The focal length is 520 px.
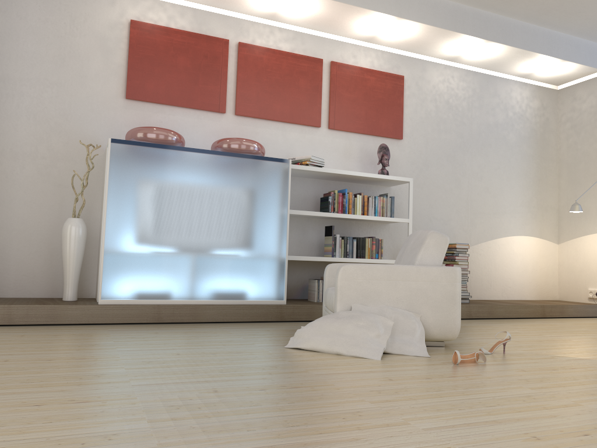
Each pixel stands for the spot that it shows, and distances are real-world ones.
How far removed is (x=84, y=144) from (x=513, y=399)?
13.0ft

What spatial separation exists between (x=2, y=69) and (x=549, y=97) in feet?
22.5

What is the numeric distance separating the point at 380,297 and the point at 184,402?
1.86 meters

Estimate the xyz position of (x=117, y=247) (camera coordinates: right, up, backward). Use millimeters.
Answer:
(-1522, -194, -4346)

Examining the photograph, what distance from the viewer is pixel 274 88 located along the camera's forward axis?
5683 mm

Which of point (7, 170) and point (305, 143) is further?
point (305, 143)

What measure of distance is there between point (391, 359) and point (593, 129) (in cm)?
547

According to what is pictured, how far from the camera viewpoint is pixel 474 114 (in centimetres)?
684

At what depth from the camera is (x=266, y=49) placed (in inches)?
223

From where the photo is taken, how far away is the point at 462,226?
6.65 m

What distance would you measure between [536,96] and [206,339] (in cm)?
601

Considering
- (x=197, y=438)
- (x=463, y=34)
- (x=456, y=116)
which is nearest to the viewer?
(x=197, y=438)

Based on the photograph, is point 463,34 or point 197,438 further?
point 463,34

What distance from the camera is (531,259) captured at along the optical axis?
23.3 feet

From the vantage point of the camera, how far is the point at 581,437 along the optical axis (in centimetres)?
180

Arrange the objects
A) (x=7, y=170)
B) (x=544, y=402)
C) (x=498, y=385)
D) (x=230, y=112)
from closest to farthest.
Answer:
(x=544, y=402)
(x=498, y=385)
(x=7, y=170)
(x=230, y=112)

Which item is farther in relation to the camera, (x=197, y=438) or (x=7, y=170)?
(x=7, y=170)

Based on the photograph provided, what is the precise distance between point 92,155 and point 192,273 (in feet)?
5.08

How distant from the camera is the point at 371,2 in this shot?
214 inches

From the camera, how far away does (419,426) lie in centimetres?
187

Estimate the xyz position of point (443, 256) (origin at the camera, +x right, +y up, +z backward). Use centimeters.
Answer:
(106, -24, -379)

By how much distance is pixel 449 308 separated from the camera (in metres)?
3.63

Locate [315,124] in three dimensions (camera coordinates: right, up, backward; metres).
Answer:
(0.19, 1.13, -5.86)
